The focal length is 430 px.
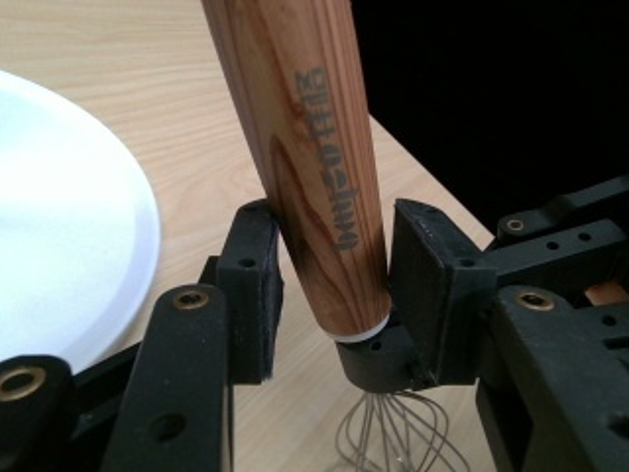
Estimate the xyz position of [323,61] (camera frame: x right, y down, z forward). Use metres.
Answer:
(0.002, -0.031, 0.075)

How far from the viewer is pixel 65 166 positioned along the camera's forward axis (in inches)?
8.81

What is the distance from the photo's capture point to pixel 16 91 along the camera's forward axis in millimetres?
236

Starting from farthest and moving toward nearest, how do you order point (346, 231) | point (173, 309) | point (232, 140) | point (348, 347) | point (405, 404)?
point (232, 140) > point (405, 404) > point (348, 347) > point (346, 231) > point (173, 309)

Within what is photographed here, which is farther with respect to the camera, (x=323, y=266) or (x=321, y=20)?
(x=323, y=266)

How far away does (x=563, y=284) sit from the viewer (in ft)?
0.440

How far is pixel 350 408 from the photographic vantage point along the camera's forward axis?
23.4cm

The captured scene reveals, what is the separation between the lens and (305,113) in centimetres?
7.8

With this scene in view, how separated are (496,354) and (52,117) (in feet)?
0.854

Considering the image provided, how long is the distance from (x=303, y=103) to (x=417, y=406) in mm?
230

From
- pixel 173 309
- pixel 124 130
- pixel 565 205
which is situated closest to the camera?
pixel 173 309

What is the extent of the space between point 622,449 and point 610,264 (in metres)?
0.105

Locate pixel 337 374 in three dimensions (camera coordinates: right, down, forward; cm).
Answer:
(1.3, 7.9, 24.4)

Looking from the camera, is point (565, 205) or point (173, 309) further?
point (565, 205)

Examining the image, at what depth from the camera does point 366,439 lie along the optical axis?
0.744 feet

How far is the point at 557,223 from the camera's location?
0.460 feet

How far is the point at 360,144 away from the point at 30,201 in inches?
7.38

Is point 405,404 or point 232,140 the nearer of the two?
point 405,404

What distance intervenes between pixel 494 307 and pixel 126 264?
18.2 centimetres

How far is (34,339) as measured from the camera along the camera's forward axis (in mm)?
169

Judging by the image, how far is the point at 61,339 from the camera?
17.4 centimetres

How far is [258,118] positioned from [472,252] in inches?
1.88

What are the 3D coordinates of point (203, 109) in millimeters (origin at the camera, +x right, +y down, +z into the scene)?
(-87, -99, 331)
